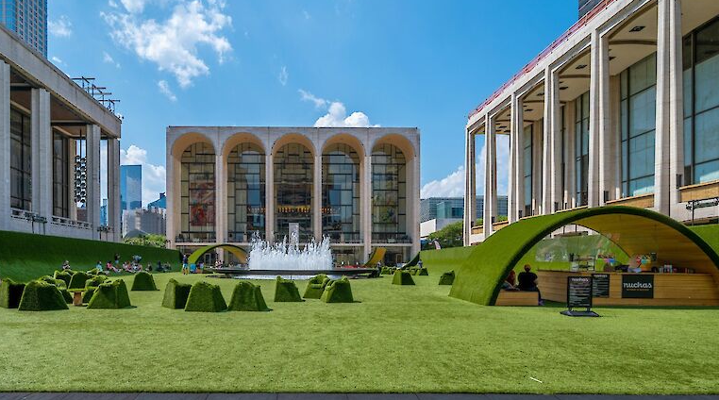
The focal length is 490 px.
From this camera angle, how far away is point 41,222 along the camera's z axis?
3862 cm

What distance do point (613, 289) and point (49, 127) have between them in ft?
145

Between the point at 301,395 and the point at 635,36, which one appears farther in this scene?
the point at 635,36

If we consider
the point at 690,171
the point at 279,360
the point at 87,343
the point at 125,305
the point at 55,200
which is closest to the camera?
the point at 279,360

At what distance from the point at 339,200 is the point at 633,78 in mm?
46904

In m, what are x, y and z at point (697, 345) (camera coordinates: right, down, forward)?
(6.21, 2.68, 9.02)

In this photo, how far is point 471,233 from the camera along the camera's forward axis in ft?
194

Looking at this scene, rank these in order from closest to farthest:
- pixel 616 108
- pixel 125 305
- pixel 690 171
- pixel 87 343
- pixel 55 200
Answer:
pixel 87 343, pixel 125 305, pixel 690 171, pixel 616 108, pixel 55 200

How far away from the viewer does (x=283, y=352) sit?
26.3 ft

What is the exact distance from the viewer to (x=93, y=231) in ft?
168

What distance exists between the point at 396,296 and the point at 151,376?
44.8ft

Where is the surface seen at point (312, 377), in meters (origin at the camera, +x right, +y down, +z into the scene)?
(-0.62, 2.35, 6.39)

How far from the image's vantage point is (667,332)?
416 inches

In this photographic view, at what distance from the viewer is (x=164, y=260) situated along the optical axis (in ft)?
184

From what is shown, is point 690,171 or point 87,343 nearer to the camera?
point 87,343

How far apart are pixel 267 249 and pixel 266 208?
11.3 metres

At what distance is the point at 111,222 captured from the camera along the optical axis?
5488 cm

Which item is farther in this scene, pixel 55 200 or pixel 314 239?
pixel 314 239

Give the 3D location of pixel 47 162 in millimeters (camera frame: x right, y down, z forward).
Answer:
(-26150, -3104, 40723)

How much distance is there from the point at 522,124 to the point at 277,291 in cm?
3696

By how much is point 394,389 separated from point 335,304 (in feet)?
33.7

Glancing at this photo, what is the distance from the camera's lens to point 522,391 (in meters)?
5.87

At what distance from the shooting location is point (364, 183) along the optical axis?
72.8 meters
